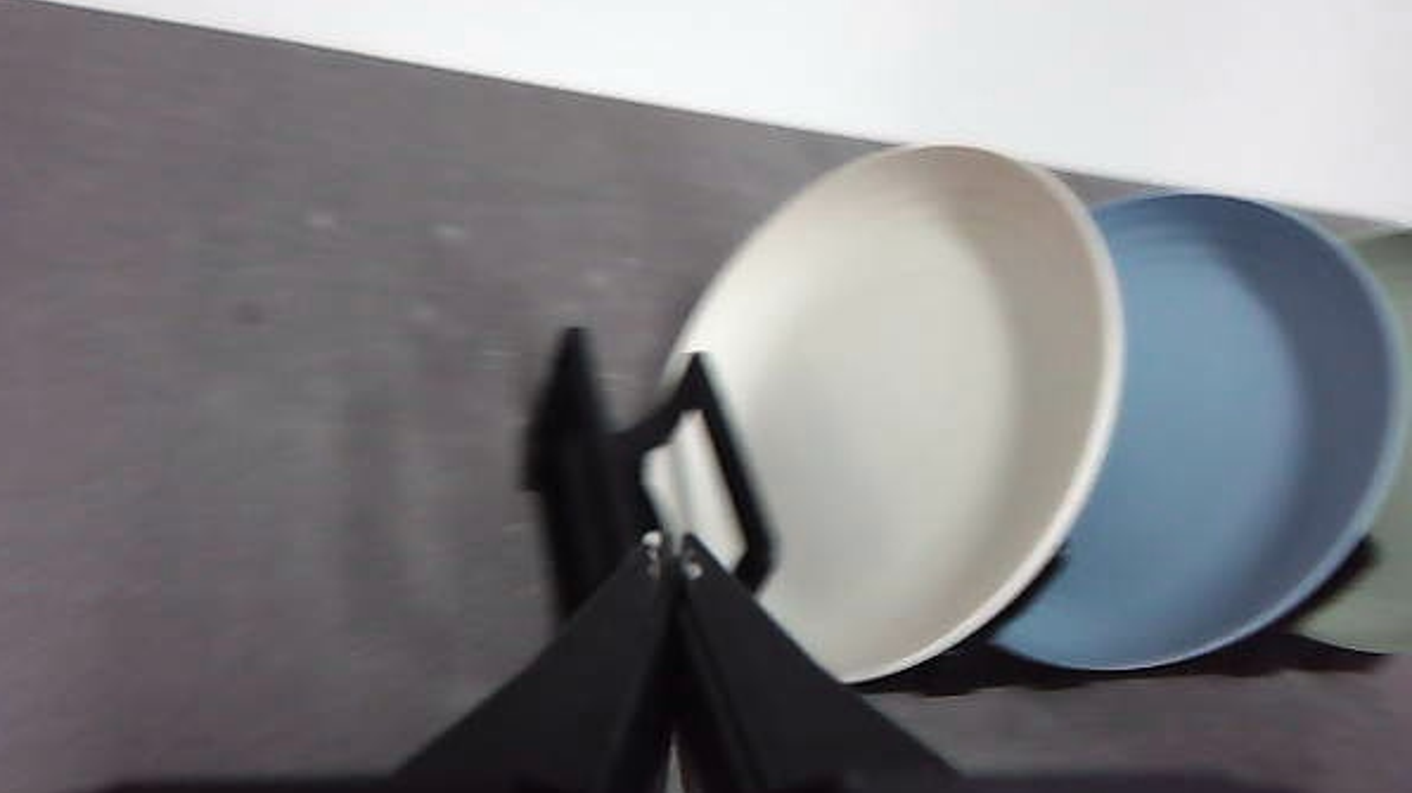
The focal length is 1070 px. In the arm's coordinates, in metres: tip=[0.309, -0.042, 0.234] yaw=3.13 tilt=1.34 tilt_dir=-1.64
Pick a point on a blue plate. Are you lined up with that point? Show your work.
Blue plate: pixel (1256, 446)
Going straight down, the gripper lands: below the image
Offset right in the image ≈ 0.254 m
Offset up in the image ≈ 0.224 m
Image right, in the arm's axes = (cos(yaw), sin(yaw)) = (cos(3.13), sin(3.13)) = (-1.000, 0.012)
Image up, in the arm's axes = (-sin(yaw), cos(yaw)) = (-0.012, -1.000)
Move = offset right * image right + offset up * image up = 0.254 * (-1.000, 0.012) + 0.224 * (-0.012, -1.000) = (-0.257, -0.221) m
Target = tip + move = (0.309, -0.042) + (-0.257, -0.221) = (0.052, -0.263) m
Length of the move = sqrt((-0.257)^2 + (-0.221)^2) = 0.339 m
Lined up (within 0.02 m)? 0.339 >= 0.02, so no
